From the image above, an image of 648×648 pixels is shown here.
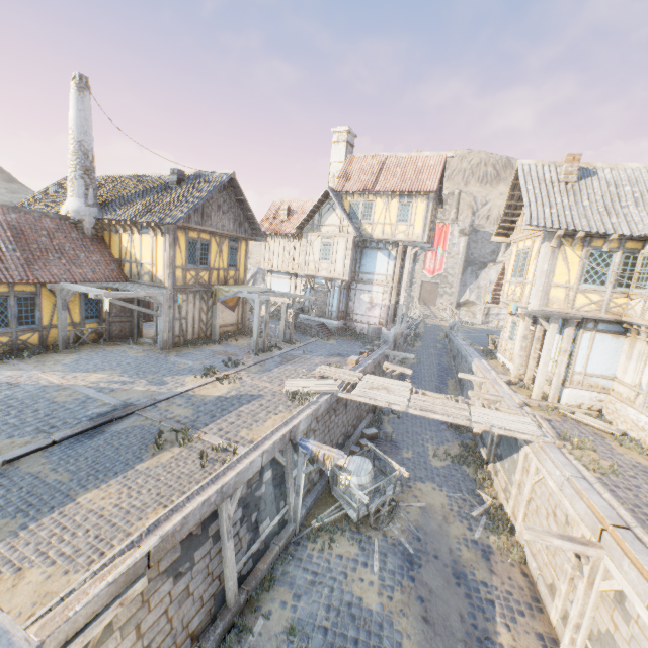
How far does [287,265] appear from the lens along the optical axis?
85.7 ft

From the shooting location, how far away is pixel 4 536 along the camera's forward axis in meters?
5.22

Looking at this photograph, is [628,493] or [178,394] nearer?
[628,493]

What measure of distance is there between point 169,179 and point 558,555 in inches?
829

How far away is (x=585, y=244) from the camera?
39.0 feet

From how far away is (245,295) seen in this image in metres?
16.8

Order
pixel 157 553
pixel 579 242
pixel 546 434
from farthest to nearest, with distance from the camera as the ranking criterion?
pixel 579 242, pixel 546 434, pixel 157 553

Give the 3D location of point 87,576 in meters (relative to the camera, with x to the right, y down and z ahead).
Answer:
(-3.41, 3.65, 4.68)

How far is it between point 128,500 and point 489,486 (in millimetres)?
12515

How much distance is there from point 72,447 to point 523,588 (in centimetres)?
1228

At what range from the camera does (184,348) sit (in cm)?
1612

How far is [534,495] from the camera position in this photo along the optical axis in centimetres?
1011

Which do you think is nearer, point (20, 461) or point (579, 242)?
point (20, 461)

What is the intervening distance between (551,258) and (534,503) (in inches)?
337

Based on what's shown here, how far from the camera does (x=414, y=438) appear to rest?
1639cm

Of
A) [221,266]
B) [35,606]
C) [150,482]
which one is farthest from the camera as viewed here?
[221,266]

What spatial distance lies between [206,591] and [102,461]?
357cm

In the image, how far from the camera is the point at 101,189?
1845 cm

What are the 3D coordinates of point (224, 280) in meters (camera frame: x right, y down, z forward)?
(-5.70, -2.46, 18.52)

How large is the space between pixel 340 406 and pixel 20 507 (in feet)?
33.3

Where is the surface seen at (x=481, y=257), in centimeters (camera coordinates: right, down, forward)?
(2661, -1121, 5475)

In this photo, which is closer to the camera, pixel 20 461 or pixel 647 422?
pixel 20 461

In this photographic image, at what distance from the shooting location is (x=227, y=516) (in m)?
7.11
